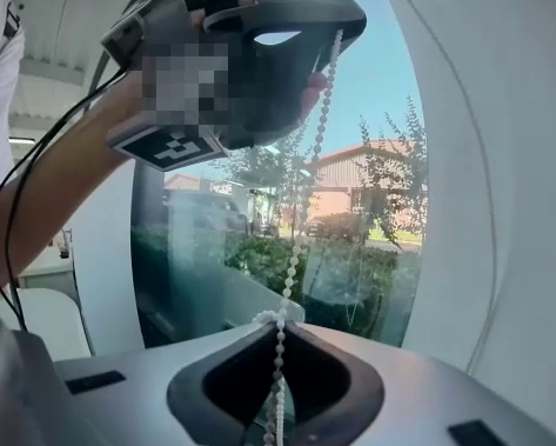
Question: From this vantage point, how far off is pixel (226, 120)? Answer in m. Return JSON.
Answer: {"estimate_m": 0.097}

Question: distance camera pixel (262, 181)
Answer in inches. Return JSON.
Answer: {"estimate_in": 25.6}

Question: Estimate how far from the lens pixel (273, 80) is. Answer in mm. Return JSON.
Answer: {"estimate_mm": 96}

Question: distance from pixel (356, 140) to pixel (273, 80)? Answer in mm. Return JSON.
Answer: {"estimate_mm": 451}

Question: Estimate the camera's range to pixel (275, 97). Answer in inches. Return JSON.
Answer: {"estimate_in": 4.0}

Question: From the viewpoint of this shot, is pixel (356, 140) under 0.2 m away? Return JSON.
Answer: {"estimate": false}

